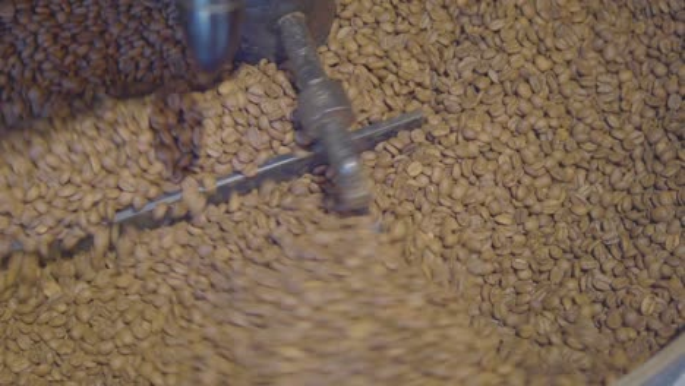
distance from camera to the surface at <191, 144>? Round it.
It's about 67 centimeters away.
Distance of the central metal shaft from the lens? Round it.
It's 60 centimeters away.
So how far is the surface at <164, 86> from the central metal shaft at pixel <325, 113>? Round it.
Close to 13 centimeters.
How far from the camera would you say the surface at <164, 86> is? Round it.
Depth: 68 centimeters.
